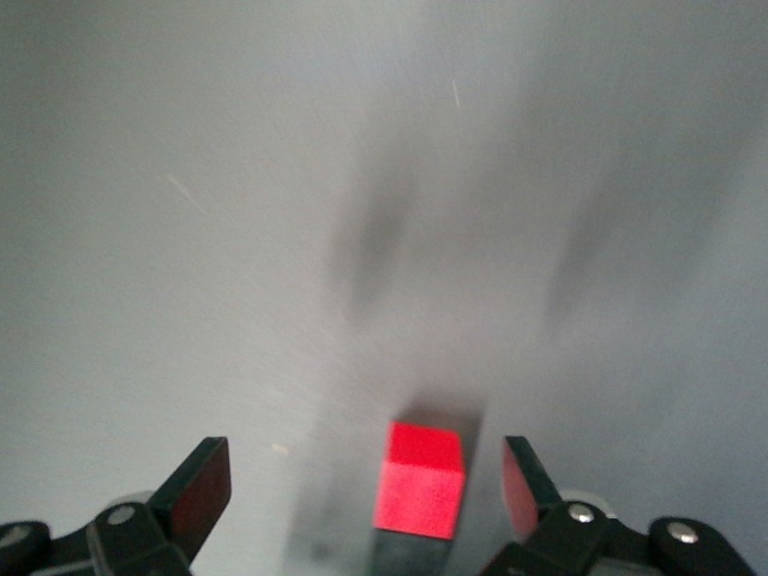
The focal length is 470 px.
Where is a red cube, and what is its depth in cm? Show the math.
Position in the image: (423, 468)
Edges: (413, 533), (430, 429)
Apparent span = √((430 − 413)² + (533 − 429)²) = 105 px
Actual span ≈ 4.6 cm
Depth = focal length × actual span / apparent span = 470 × 4.6 / 105 = 20.6 cm
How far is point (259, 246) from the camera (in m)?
0.218
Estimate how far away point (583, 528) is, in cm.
9.9
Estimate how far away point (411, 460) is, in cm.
19.7
